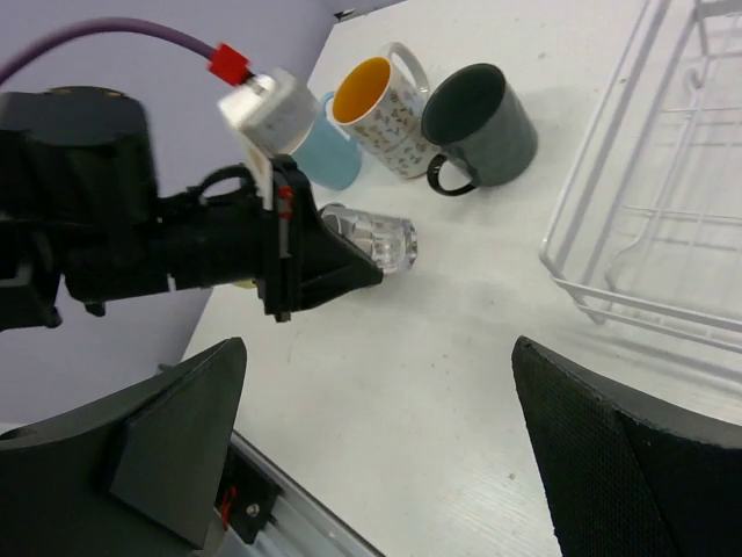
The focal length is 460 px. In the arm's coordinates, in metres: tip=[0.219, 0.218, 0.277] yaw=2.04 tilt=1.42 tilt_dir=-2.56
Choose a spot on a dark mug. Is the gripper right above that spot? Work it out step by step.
Dark mug: pixel (478, 139)
Where the gripper would land: (606, 447)
Offset right in the image ≈ -0.028 m
Offset up in the image ≈ 0.255 m
Image right, in the arm's axes = (cos(yaw), sin(yaw)) = (cos(2.04), sin(2.04)) = (-0.452, 0.892)
Image up, in the arm's axes = (-sin(yaw), cos(yaw)) = (-0.892, -0.452)
Move = offset right * image right + offset up * image up = -0.028 * (-0.452, 0.892) + 0.255 * (-0.892, -0.452) = (-0.215, -0.140) m
Goal = tip + move = (0.219, 0.218) + (-0.215, -0.140) = (0.004, 0.078) m
Length of the move = sqrt((-0.215)^2 + (-0.140)^2) = 0.257 m
Lined up (within 0.02 m)? 0.257 >= 0.02, so no
